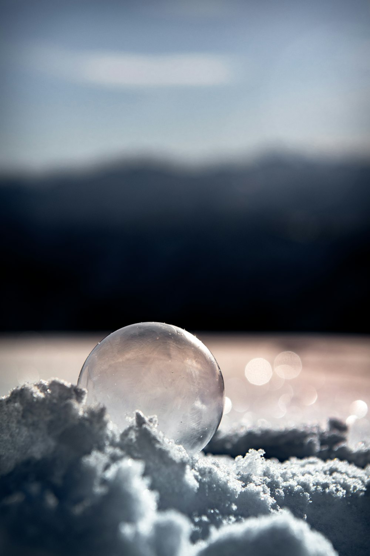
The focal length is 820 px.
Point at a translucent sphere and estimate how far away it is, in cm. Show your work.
Location: (157, 380)
Endpoints: (93, 350), (222, 411)
Apparent span = √((222 - 93)² + (411 - 350)²) = 143 px
True span ≈ 4.8 cm
Distance = focal length · true span / apparent span = 820 · 4.8 / 143 = 27.5 cm
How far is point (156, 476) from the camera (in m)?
0.242
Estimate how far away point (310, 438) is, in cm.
36.2
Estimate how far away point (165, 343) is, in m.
0.280
